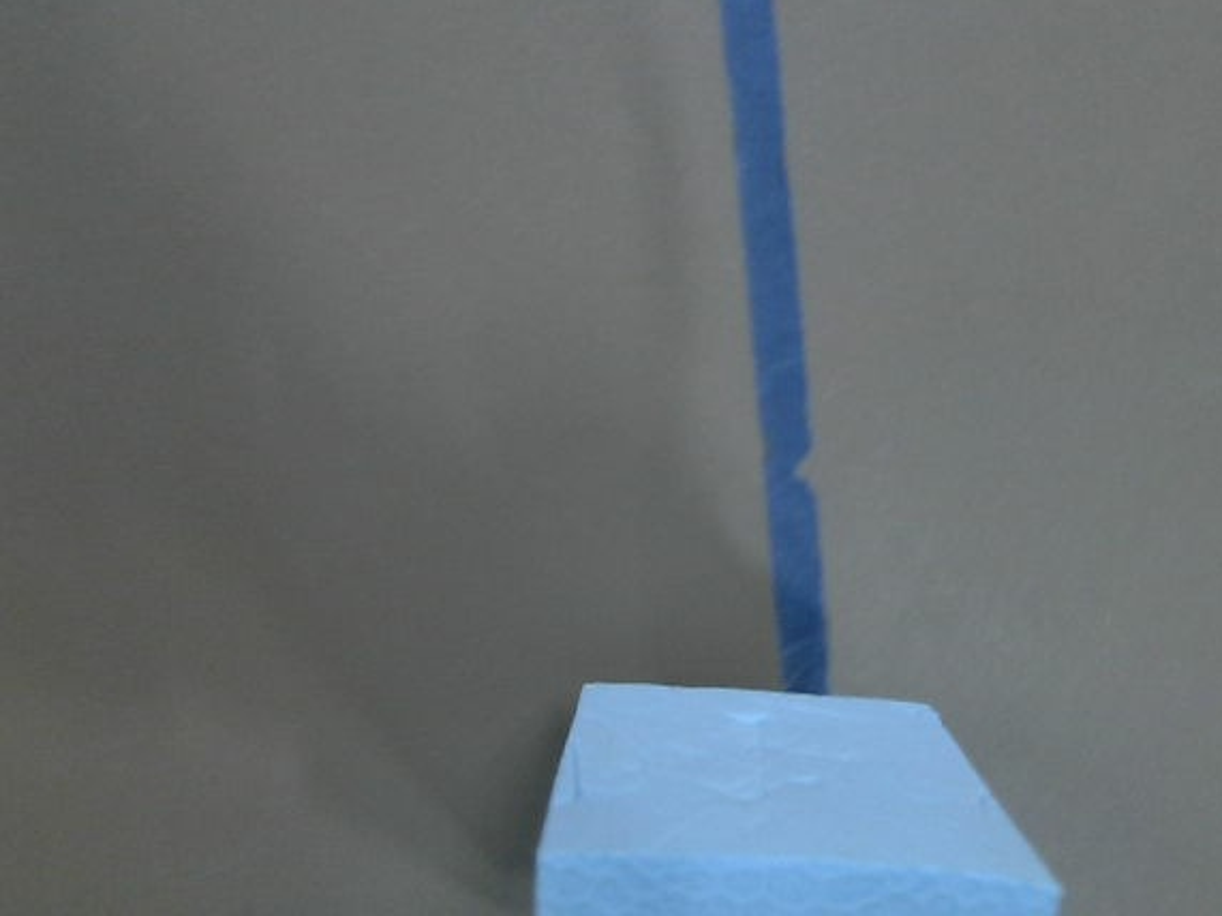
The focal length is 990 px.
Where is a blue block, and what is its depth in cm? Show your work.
Location: (700, 799)
Opposite edges: (551, 800), (994, 800)
Span in pixels = 994 - 551 = 443 px
Actual span ~ 6.1 cm
Depth = focal length * actual span / span in pixels = 990 * 6.1 / 443 = 13.6 cm
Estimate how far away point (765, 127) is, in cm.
18.0
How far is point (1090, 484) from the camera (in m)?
0.20
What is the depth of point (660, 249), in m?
0.18
